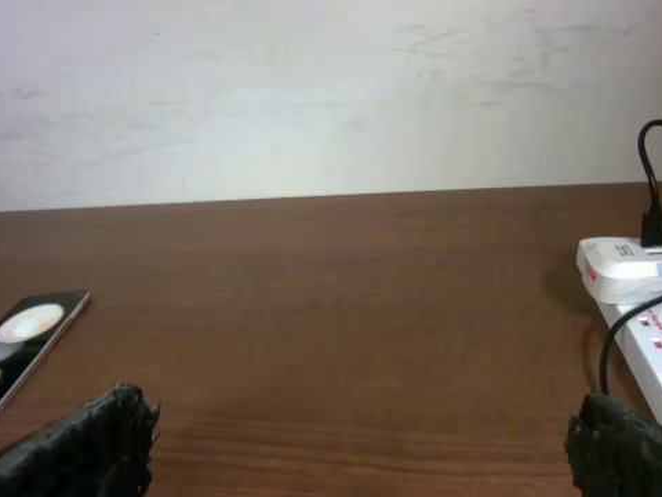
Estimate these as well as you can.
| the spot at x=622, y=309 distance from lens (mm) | 310 |
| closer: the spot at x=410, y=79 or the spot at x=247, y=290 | spot at x=247, y=290 |
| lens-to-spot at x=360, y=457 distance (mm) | 272 |
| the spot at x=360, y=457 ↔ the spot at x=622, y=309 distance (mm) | 215 |
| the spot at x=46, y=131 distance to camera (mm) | 659 |
